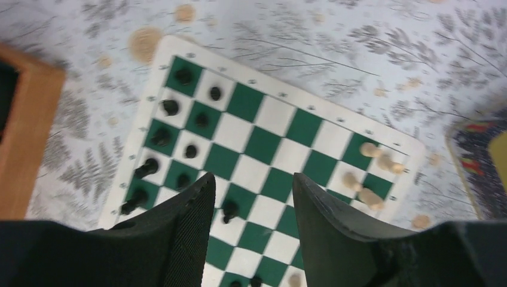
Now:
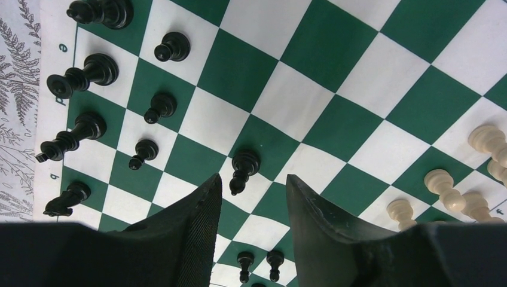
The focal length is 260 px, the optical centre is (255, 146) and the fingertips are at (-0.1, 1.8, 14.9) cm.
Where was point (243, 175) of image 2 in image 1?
[228, 214]
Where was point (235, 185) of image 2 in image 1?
[224, 219]
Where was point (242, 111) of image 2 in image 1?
[226, 180]
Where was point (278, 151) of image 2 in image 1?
[247, 201]
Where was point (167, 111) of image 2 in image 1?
[185, 184]
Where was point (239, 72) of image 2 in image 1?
[222, 160]
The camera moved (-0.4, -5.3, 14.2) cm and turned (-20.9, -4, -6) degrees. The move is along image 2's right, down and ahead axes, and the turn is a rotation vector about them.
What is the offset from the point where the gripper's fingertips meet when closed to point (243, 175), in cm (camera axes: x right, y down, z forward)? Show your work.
In image 1: (228, 214)
Lens distortion: small
Without the rotation = (228, 214) rotated by (20.9, 4, 6) degrees = (245, 115)
Shift in y = 115 - 175 = -60 px
Pixels from centre = 115 - 146 = -31 px
Depth = (focal length · move down - pixels from centre · move ahead) / shift = (260 · (-5.3) - (-31) · 14.2) / (-60) = (-1378 - (-440.2)) / (-60) = -937.8 / (-60) = 15.6 cm
Right of the camera = (x - centre x) · depth / focal length = (243 - 255) · 15.6 / 260 = -0.7 cm
Down from the camera = (y - centre y) · depth / focal length = (175 - 146) · 15.6 / 260 = 1.7 cm
From the fingertips = (right, down, depth) - fingertips = (-0.7, 1.7, 15.6) - (-0.1, 1.8, 14.9) = (-0.6, -0.1, 0.7) cm
Between the fingers? maybe
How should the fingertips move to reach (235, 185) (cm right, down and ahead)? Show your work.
In image 1: (224, 219)
Lens distortion: small
Without the rotation = (224, 219) rotated by (20.9, 4, 6) degrees = (241, 120)
Shift in y = 120 - 185 = -65 px
Pixels from centre = 120 - 146 = -26 px
Depth = (focal length · move down - pixels from centre · move ahead) / shift = (260 · (-5.3) - (-26) · 14.2) / (-65) = (-1378 - (-369.2)) / (-65) = -1008.8 / (-65) = 15.5 cm
Right of the camera = (x - centre x) · depth / focal length = (235 - 255) · 15.5 / 260 = -1.2 cm
Down from the camera = (y - centre y) · depth / focal length = (185 - 146) · 15.5 / 260 = 2.3 cm
From the fingertips = (right, down, depth) - fingertips = (-1.2, 2.3, 15.5) - (-0.1, 1.8, 14.9) = (-1.1, 0.5, 0.6) cm
Between the fingers? yes
